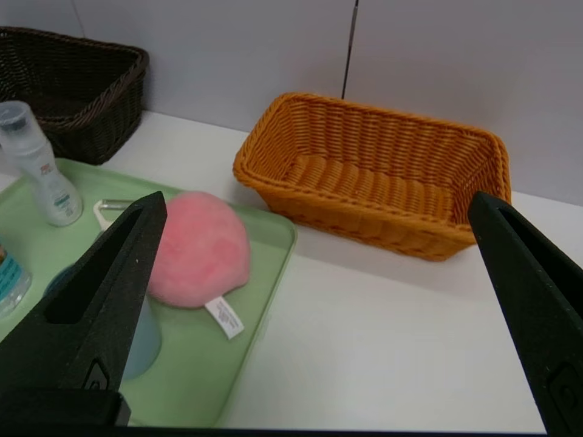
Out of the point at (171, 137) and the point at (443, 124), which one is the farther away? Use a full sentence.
From the camera's viewpoint, the farther of the point at (171, 137) and the point at (443, 124) is the point at (171, 137).

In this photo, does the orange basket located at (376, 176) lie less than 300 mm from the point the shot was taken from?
No.

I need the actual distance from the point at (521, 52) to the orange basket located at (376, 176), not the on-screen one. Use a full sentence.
The real-world distance between the point at (521, 52) and the orange basket located at (376, 176) is approximately 212 mm.

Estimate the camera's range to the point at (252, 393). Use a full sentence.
Seen from the camera, the point at (252, 393) lies at a depth of 349 mm.

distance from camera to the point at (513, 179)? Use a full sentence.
The photo places the point at (513, 179) at a depth of 533 mm.

